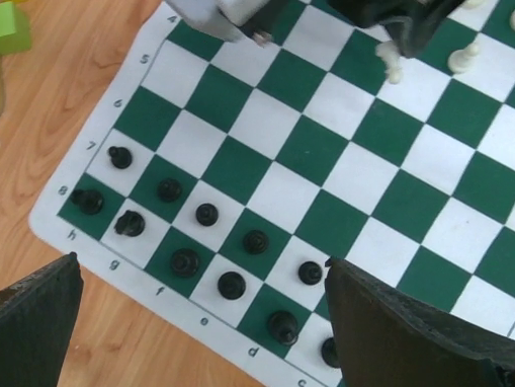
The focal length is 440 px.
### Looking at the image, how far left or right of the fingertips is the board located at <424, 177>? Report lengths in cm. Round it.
right by 14

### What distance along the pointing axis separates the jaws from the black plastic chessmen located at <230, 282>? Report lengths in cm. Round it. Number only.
7

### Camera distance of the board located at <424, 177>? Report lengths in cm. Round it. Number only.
29

